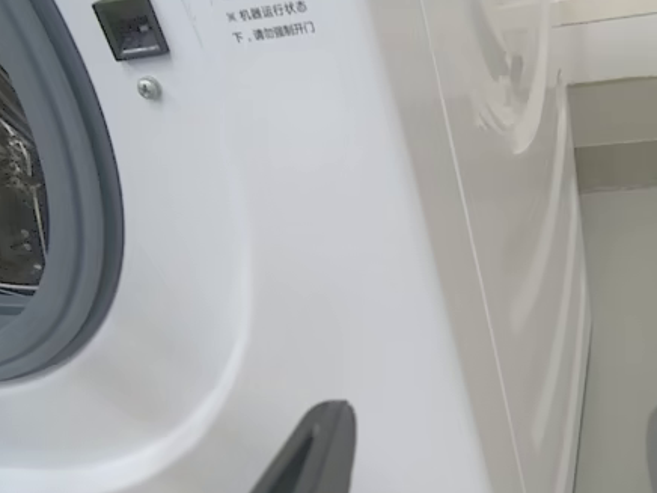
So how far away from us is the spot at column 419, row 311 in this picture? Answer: The camera is 29.1 centimetres from the spot at column 419, row 311.
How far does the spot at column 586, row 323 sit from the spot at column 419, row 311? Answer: It's about 42.3 centimetres.
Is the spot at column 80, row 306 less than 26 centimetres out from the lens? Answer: no
